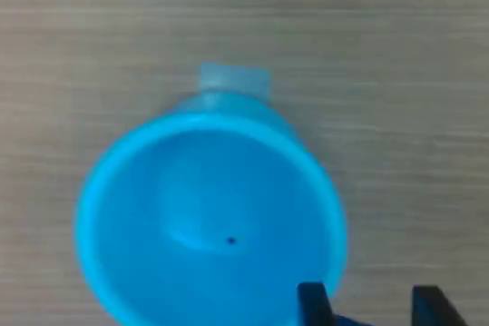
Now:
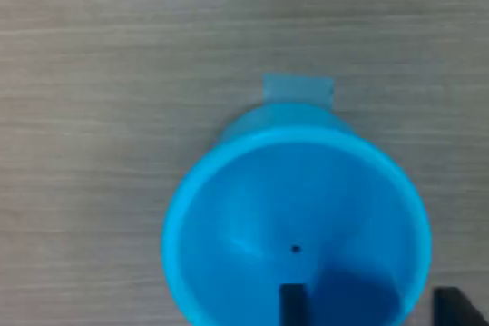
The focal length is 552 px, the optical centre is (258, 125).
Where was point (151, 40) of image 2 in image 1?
[86, 26]
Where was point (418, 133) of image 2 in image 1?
[353, 128]
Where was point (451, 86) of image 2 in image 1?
[385, 83]
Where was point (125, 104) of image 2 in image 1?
[60, 90]
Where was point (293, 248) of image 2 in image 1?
[227, 240]
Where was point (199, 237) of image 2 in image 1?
[121, 224]
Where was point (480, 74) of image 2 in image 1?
[414, 71]
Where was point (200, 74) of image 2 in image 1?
[135, 62]
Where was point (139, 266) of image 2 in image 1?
[73, 254]
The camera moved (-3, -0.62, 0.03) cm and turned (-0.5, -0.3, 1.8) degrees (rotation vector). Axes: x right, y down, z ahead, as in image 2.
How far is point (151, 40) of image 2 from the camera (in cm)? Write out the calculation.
In image 1: (86, 26)
Lens distortion: small
Corrected for the turn = (86, 26) rotated by (0.5, 0.3, -1.8) degrees = (86, 27)
Parallax in x = 86 - 151 = -65 px
Pixels from centre = 86 - 258 = -172 px
Depth = (focal length * move right - pixels from centre * move ahead) / parallax = (552 * (-3) - (-172) * 0.03) / (-65) = (-1656 - (-5.16)) / (-65) = -1650.84 / (-65) = 25.4 cm
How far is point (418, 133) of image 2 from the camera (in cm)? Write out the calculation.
In image 1: (353, 128)
Lens distortion: small
Corrected for the turn = (353, 128) rotated by (0.5, 0.3, -1.8) degrees = (356, 120)
Parallax in x = 356 - 418 = -62 px
Pixels from centre = 356 - 258 = 98 px
Depth = (focal length * move right - pixels from centre * move ahead) / parallax = (552 * (-3) - 98 * 0.03) / (-62) = (-1656 - 2.94) / (-62) = -1658.94 / (-62) = 26.8 cm
